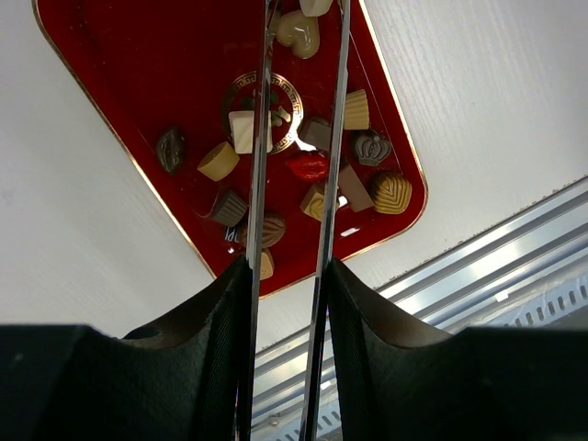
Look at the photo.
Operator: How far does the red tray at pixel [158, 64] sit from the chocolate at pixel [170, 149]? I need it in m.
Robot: 0.052 m.
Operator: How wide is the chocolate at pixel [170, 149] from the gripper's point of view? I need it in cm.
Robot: 1.7 cm.
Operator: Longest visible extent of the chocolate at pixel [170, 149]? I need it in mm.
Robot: 30 mm.
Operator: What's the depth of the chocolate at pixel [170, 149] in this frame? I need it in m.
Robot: 0.234 m.
